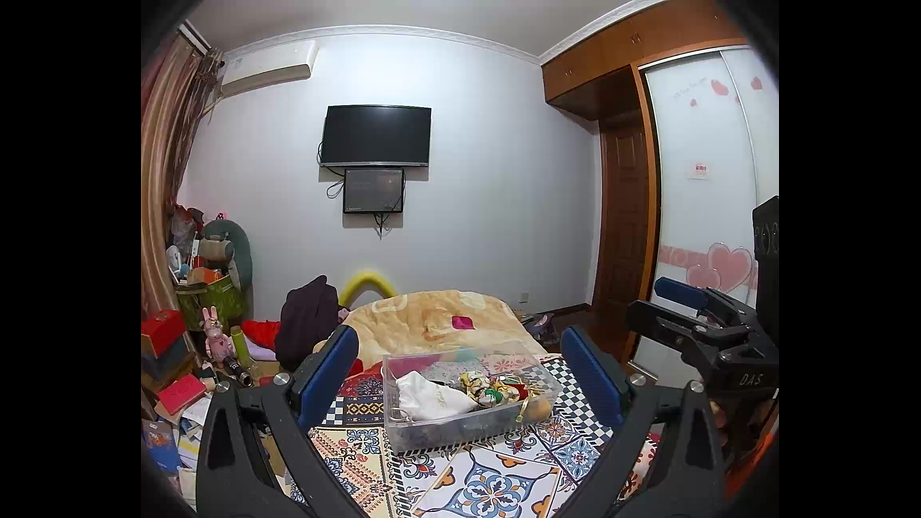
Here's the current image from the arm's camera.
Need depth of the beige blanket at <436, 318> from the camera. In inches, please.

roughly 36 inches

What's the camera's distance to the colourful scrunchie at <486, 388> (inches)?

roughly 12 inches

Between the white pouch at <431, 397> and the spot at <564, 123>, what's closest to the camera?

the white pouch at <431, 397>

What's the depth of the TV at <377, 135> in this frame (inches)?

roughly 56 inches

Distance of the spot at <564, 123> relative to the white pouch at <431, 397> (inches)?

roughly 98 inches

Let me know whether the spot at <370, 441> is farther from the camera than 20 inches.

nope

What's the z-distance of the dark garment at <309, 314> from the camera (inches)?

roughly 32 inches

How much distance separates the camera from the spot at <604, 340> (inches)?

roughly 72 inches

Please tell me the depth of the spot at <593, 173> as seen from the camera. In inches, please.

roughly 87 inches

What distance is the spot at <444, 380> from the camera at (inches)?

roughly 17 inches

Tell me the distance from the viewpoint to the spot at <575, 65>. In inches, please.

roughly 55 inches

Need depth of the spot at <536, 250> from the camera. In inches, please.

roughly 82 inches

